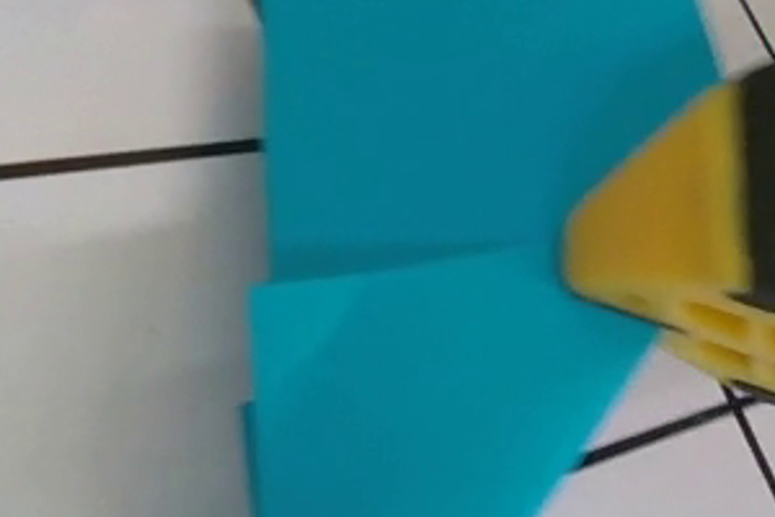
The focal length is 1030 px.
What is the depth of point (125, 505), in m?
0.204
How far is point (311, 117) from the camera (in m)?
0.227
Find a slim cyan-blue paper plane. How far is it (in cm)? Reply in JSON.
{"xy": [474, 55], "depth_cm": 21.1}
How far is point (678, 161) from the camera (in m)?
0.157
